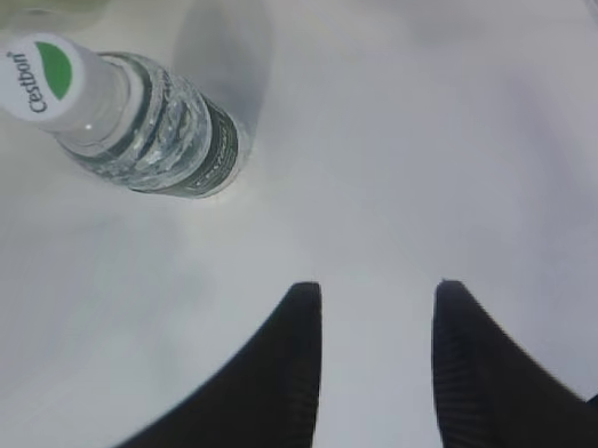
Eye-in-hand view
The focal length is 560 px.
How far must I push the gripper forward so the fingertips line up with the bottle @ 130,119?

Around 12.2 centimetres forward.

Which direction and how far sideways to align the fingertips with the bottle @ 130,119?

It comes to 9.9 centimetres to the left.

